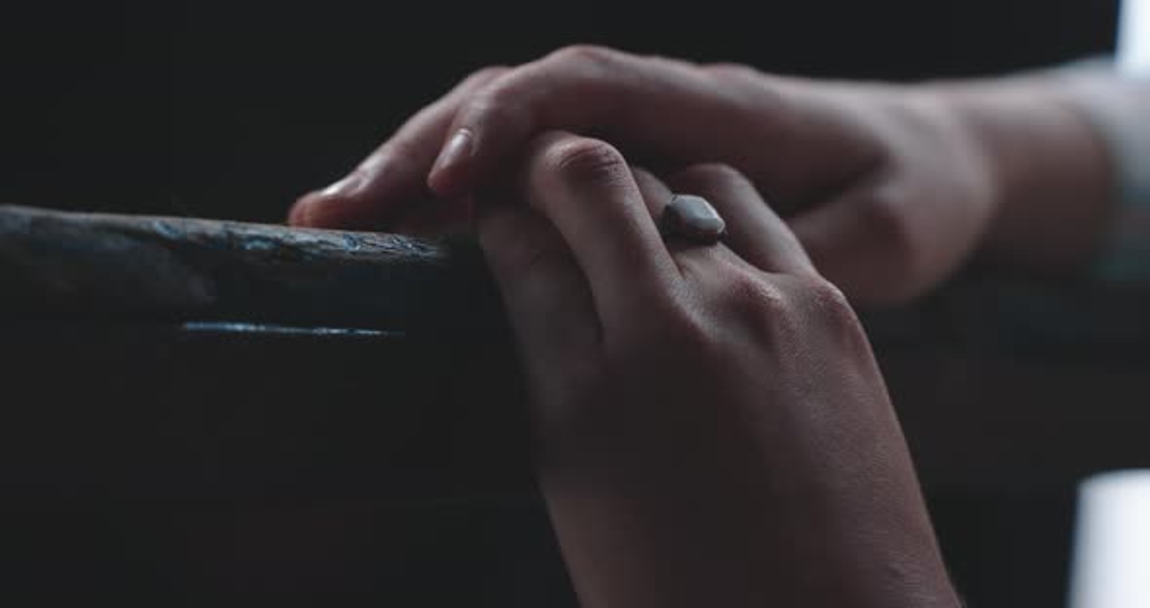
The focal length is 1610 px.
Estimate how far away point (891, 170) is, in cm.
55.9
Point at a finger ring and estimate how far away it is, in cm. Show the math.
Position in the image: (692, 221)
Edge pixels: (663, 211), (726, 230)
Apparent size = sqrt((726 - 663)^2 + (230 - 211)^2) = 66 px
Actual size: about 1.6 cm
Depth = focal length * actual size / apparent size = 1610 * 1.6 / 66 = 39.0 cm
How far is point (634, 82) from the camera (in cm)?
46.2
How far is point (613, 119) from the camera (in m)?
0.462
